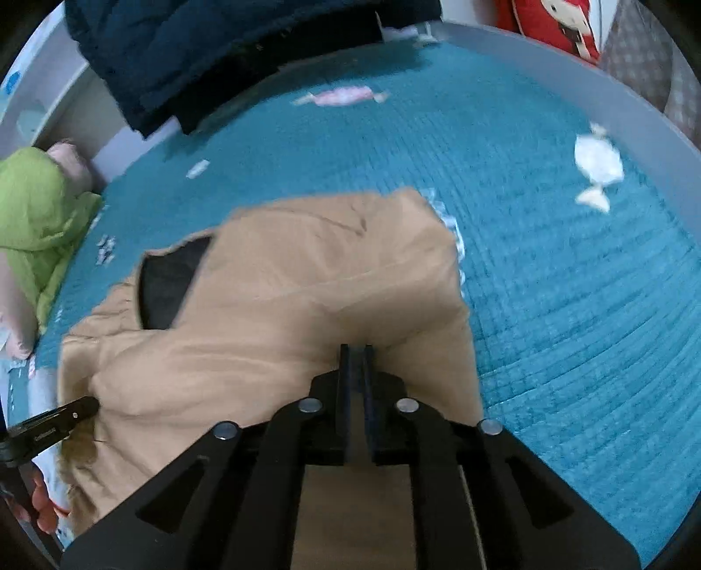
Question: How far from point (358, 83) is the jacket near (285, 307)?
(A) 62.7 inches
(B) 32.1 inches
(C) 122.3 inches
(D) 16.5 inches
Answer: D

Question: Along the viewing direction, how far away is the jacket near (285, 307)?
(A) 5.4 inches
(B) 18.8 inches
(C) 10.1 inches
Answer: A

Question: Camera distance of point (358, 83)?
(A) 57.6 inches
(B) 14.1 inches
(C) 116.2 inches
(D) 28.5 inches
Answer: B

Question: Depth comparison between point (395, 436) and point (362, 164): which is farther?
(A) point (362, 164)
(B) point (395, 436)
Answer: A

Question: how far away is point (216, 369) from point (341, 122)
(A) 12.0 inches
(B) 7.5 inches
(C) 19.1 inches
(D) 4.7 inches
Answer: A

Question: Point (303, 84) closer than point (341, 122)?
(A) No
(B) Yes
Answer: A

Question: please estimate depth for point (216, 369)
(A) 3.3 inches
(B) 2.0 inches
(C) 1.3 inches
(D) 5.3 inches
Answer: D

